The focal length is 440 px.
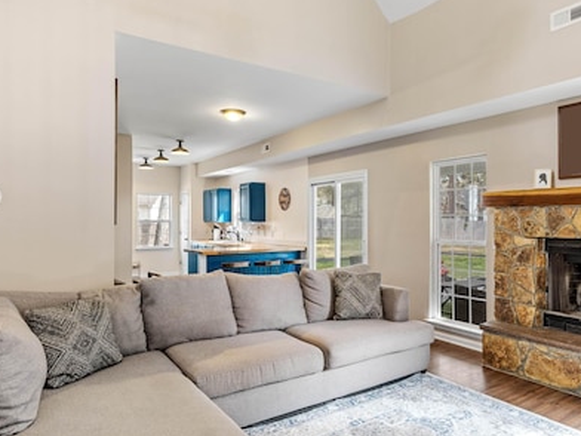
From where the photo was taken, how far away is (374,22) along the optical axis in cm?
460

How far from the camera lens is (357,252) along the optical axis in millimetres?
6233

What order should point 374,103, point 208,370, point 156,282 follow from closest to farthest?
point 208,370, point 156,282, point 374,103

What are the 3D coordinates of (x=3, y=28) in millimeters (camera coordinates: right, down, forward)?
(-1813, -1225, 3151)

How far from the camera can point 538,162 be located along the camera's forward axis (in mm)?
3713

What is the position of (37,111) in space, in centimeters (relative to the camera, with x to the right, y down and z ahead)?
(-166, -72, 325)

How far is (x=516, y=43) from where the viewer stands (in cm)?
335

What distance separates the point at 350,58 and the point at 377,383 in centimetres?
309

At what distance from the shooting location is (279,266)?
23.4 ft

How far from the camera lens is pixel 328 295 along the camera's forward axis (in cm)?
391

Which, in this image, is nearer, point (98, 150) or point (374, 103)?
point (98, 150)

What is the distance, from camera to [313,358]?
10.1 ft

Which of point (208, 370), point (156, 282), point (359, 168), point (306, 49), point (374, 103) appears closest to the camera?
point (208, 370)

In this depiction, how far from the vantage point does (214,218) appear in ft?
31.3

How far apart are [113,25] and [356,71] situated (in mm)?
2215

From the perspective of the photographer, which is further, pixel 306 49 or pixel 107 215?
pixel 306 49

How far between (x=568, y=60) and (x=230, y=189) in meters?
7.44

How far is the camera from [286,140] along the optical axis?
668cm

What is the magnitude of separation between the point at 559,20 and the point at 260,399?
3468mm

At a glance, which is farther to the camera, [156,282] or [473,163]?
[473,163]

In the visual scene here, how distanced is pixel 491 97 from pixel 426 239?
76.3 inches

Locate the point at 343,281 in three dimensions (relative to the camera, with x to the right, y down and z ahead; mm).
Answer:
(494, 567, 3943)

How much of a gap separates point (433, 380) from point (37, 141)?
11.3ft
